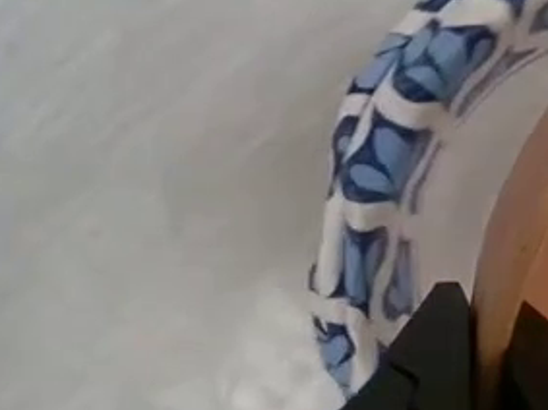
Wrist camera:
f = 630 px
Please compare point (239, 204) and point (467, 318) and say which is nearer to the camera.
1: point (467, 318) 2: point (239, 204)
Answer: 1: point (467, 318)
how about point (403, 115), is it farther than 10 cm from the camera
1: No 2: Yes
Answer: 2: Yes
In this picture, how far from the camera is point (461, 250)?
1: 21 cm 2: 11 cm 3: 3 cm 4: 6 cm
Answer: 1: 21 cm
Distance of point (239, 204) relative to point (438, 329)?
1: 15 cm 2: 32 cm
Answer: 1: 15 cm
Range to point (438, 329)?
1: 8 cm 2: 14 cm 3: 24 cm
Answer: 1: 8 cm
